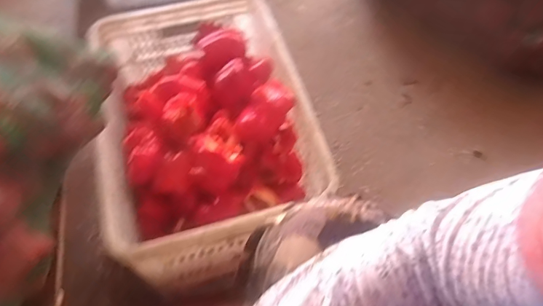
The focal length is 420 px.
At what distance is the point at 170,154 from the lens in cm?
77.5

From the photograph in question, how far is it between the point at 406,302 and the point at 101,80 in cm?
49.0

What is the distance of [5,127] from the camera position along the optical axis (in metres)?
0.44

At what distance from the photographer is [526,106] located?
115.2 cm

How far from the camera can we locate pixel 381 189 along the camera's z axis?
3.210 feet

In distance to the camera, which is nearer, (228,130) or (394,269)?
(394,269)

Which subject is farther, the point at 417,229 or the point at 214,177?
the point at 214,177

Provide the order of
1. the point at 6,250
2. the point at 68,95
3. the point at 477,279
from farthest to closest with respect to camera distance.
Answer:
the point at 68,95, the point at 6,250, the point at 477,279

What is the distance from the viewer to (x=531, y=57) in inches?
42.89

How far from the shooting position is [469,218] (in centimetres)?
28.1

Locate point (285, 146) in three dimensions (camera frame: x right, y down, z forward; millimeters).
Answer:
(28, -12, 818)

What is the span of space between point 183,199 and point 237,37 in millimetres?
334

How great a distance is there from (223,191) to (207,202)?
3.7 cm

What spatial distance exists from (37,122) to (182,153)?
323 millimetres

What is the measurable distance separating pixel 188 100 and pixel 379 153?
0.50 metres

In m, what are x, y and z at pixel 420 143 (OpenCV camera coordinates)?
(0.373, -0.025, 1.037)

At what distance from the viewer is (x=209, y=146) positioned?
2.372 feet

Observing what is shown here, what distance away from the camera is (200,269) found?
72.4cm

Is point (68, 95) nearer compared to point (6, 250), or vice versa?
point (6, 250)

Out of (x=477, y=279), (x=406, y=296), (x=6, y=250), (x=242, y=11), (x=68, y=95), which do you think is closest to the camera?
(x=477, y=279)

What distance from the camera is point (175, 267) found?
2.252 ft

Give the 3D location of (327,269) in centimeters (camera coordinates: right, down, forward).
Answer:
(4.3, 9.0, 32.2)

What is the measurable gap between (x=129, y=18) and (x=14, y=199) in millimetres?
525
